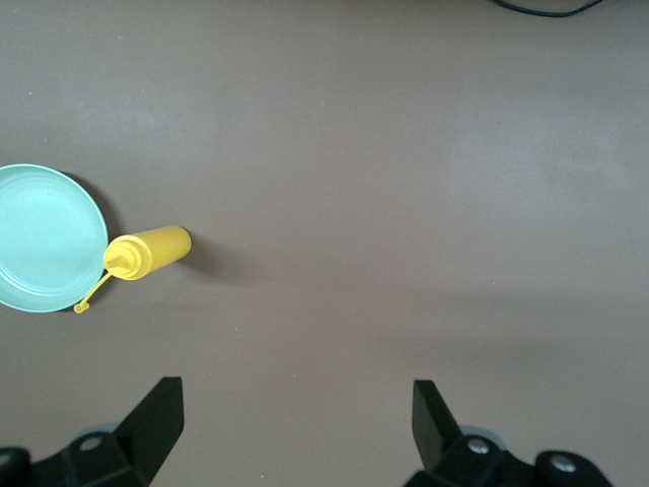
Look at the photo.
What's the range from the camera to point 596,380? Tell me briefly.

Its depth is about 0.574 m.

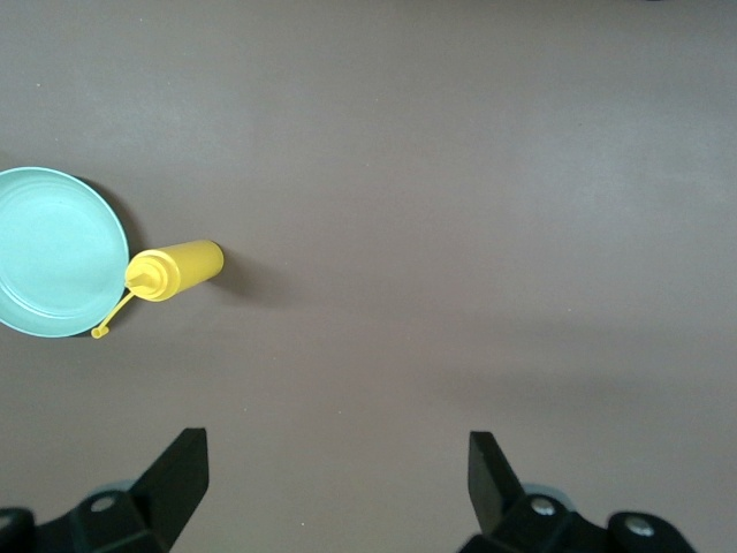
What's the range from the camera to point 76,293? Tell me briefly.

Its depth is about 0.542 m.

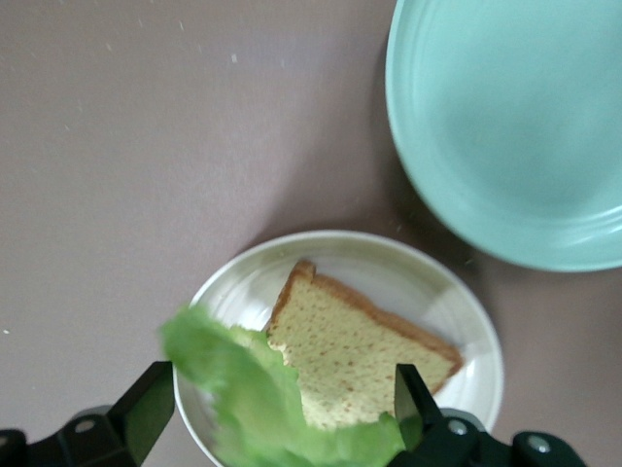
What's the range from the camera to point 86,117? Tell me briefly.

Its depth is about 0.221 m.

